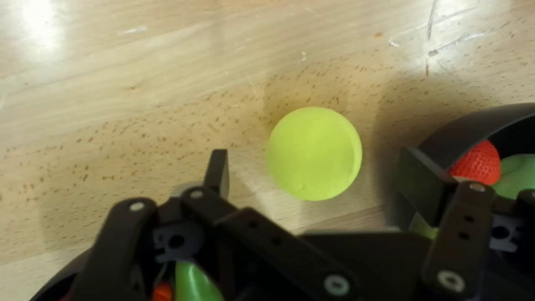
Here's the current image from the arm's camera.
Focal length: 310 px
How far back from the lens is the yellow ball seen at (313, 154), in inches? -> It's roughly 6.7 in from the lens.
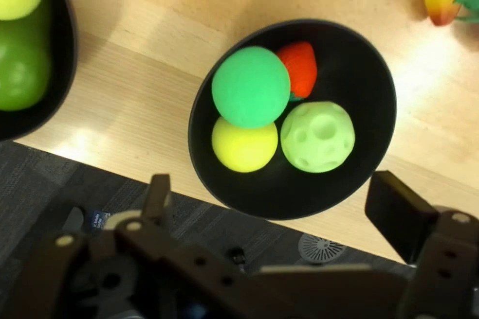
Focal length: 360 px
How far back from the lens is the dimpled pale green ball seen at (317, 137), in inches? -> It's roughly 11.8 in from the lens.
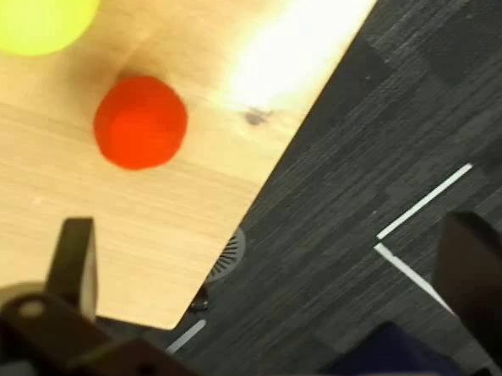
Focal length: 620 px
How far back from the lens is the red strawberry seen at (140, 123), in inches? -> It's roughly 11.0 in from the lens.
